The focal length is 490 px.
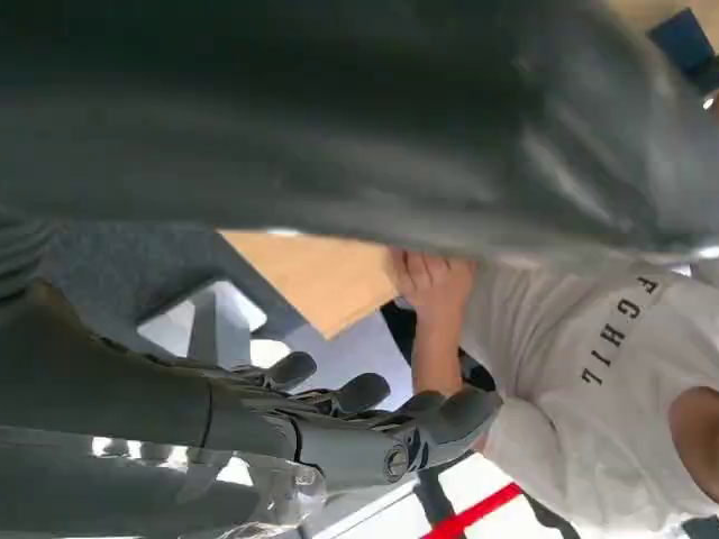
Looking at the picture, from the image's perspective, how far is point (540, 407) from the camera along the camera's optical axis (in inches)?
30.27

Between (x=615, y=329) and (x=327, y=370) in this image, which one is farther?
(x=327, y=370)

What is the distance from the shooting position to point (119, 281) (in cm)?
136.4

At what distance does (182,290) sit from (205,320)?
0.14 meters

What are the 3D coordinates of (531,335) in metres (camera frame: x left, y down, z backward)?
(-0.300, 0.114, -0.838)

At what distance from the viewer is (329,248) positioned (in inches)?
21.23

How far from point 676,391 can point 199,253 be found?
1194mm

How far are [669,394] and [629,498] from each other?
0.520ft

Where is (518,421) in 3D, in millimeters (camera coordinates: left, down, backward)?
(-244, 233, -736)

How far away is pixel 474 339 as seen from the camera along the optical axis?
0.94 m

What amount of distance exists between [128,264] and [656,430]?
1267mm

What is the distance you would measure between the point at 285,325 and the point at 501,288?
1.06 metres

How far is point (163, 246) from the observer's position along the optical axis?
1.34 m

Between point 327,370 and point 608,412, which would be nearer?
point 608,412

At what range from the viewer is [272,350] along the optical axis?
180.4cm

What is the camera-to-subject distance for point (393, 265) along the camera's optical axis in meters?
0.60

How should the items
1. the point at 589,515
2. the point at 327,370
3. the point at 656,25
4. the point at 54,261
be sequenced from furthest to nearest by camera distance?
the point at 327,370
the point at 54,261
the point at 589,515
the point at 656,25

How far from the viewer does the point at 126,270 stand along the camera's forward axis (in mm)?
1349

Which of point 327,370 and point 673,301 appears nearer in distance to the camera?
point 673,301

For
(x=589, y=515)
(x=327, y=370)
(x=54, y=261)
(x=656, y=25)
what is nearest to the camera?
(x=656, y=25)

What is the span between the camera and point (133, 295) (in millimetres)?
1422

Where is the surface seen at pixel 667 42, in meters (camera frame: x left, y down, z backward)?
(-0.320, -0.236, -0.496)

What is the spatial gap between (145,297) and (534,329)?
3.662ft
